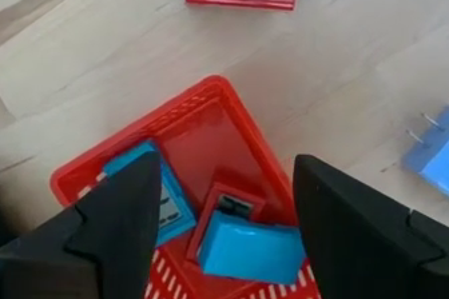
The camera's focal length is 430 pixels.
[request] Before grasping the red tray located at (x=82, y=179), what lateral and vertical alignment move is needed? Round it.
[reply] 7 cm left and 8 cm down.
